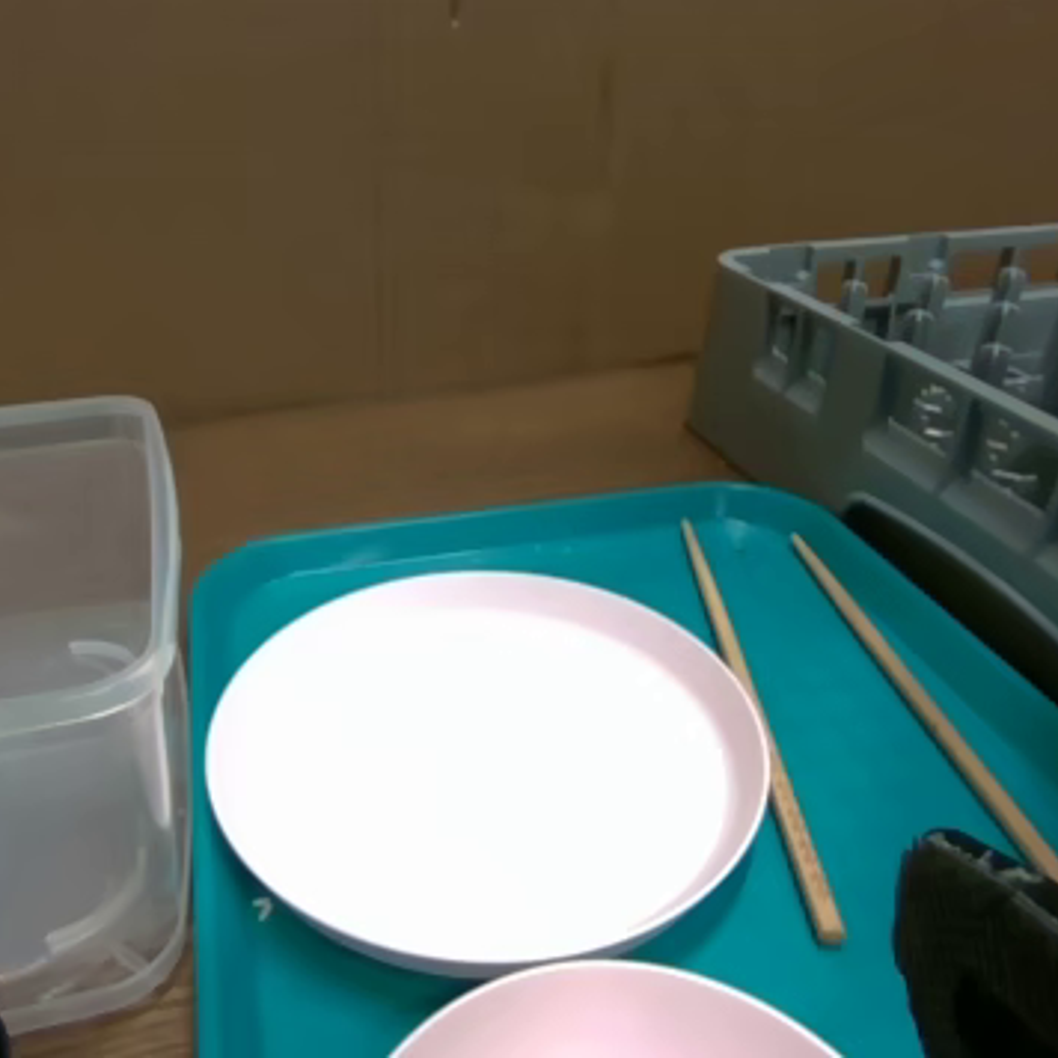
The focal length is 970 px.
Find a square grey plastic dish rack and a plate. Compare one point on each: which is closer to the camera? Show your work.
Square grey plastic dish rack: pixel (982, 390), depth ~ 38.0 cm
Plate: pixel (485, 744), depth ~ 34.4 cm
Comparison: 34.4 < 38.0
Answer: plate
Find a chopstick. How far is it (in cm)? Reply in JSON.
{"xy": [830, 928], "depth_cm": 27.7}
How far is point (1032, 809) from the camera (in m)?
0.320
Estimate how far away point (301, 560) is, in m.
0.444
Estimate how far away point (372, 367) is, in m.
0.624
